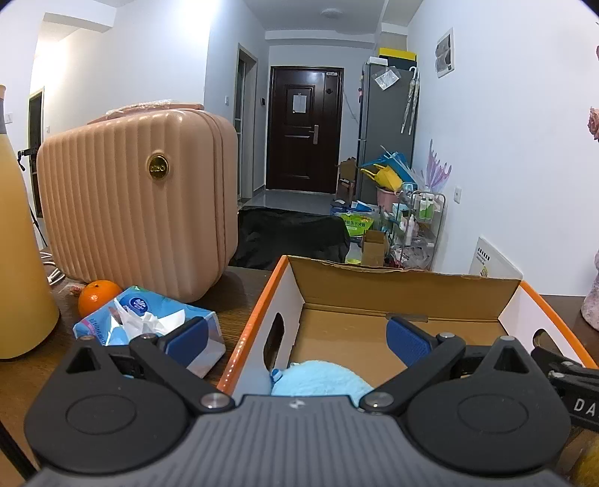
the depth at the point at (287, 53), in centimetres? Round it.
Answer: 370
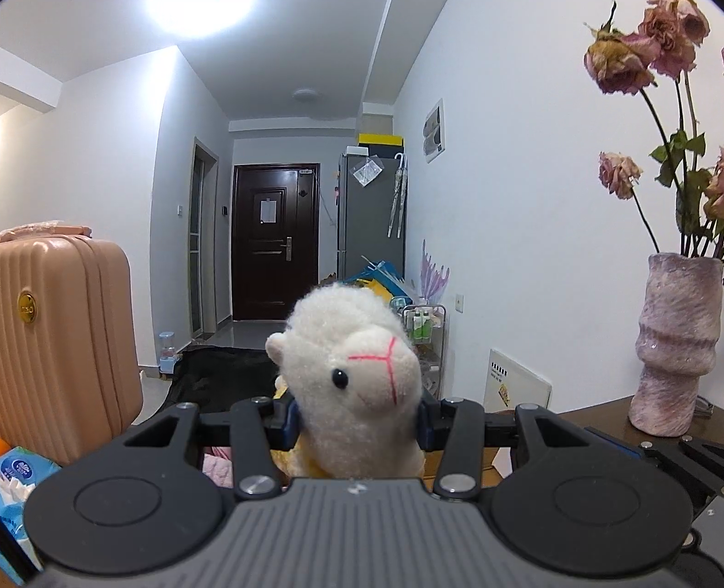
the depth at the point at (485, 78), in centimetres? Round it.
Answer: 125
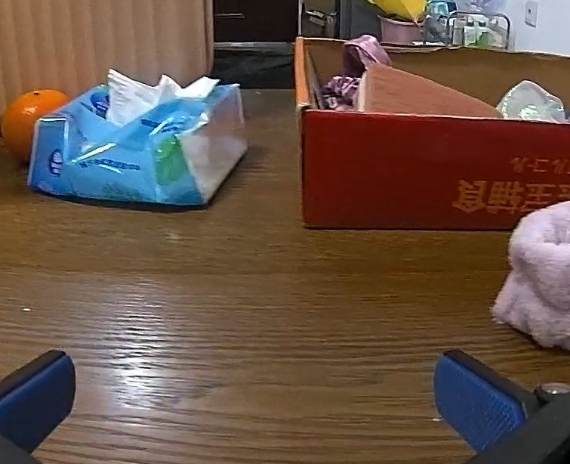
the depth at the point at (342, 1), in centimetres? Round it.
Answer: 286
